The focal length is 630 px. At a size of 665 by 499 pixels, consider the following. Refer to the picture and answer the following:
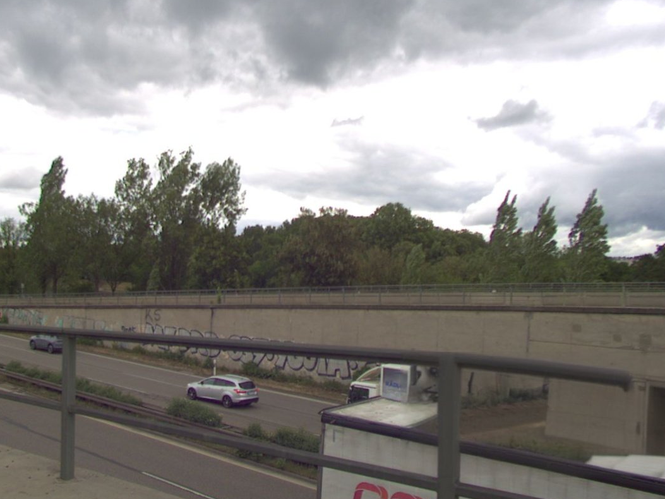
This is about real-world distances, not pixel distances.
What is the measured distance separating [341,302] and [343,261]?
5.23 metres

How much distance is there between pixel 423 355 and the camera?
36.4 meters

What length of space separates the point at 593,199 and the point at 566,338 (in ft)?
48.4

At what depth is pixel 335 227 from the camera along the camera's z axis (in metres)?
51.6

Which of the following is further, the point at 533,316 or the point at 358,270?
the point at 358,270

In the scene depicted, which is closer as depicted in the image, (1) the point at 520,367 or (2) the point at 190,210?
(1) the point at 520,367

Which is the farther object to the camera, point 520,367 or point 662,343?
point 520,367

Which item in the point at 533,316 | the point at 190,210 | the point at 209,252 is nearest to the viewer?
the point at 533,316

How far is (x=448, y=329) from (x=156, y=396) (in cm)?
1660

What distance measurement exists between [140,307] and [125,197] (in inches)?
670

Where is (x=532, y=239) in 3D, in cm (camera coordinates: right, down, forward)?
(1510, -72, 5192)

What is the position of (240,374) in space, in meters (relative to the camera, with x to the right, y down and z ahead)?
(-6.41, 8.42, 42.99)

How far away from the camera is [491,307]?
41.1 meters

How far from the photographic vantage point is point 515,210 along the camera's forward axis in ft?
150

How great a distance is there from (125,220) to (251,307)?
30.0 meters

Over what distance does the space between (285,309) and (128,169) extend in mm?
36535

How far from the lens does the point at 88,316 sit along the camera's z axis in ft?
177

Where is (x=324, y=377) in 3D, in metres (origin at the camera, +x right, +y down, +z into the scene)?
(-0.60, 7.80, 39.79)

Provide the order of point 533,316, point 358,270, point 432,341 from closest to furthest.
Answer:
point 533,316 → point 432,341 → point 358,270

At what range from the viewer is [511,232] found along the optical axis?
4507 centimetres

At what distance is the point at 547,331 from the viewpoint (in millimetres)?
33065

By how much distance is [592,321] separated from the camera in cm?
3209

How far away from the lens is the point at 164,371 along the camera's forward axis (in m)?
44.1
